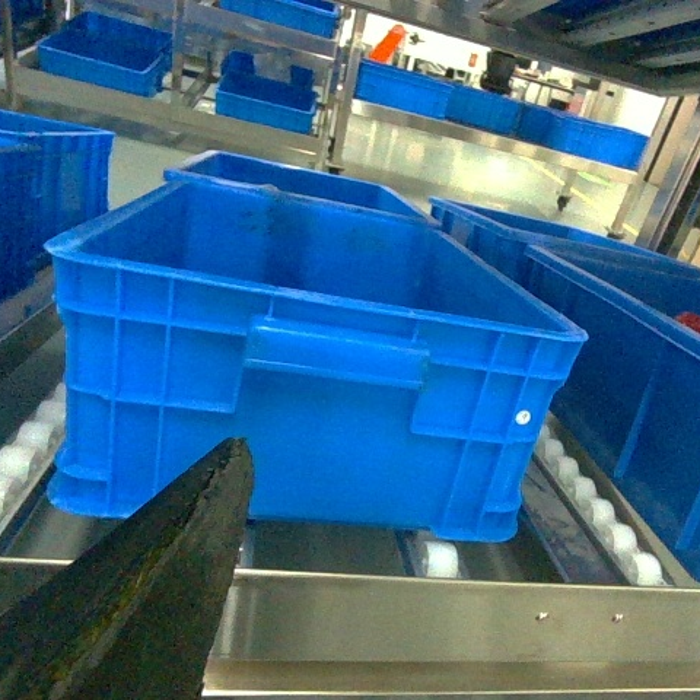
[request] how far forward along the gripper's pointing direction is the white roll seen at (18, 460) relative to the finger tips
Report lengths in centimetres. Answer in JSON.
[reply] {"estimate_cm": 23.1}
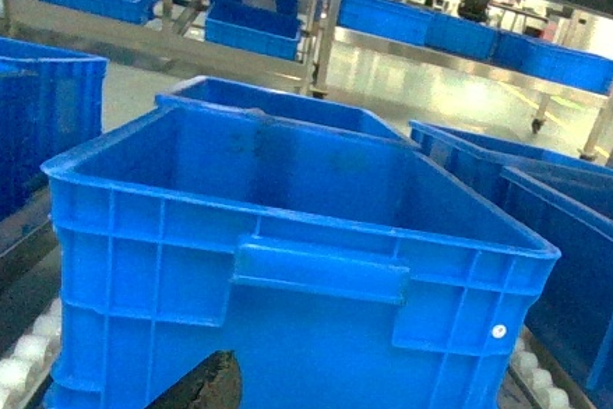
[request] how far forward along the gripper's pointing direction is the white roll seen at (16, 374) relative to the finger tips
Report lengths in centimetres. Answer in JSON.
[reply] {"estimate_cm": 22.8}
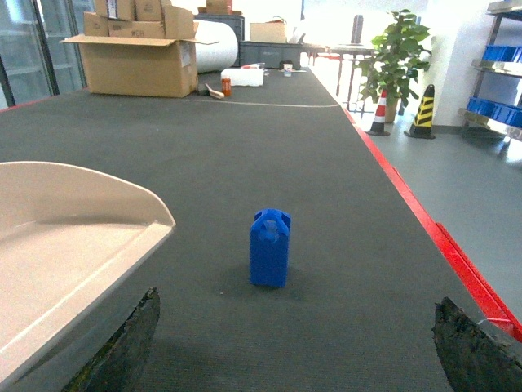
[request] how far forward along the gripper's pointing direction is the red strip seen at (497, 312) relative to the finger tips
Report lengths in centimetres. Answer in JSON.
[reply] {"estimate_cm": 15.6}
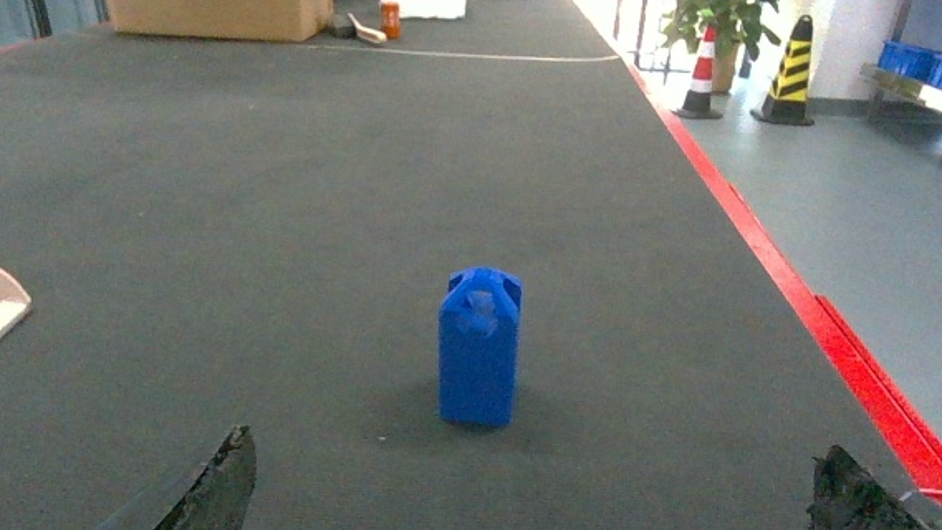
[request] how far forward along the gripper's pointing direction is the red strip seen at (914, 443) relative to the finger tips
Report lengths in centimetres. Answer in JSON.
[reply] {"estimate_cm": 16.7}
